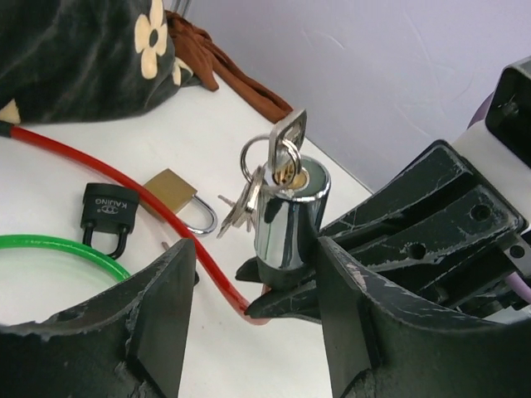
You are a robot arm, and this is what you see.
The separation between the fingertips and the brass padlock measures 32.7 centimeters.
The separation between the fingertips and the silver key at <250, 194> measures 3.3 centimeters.
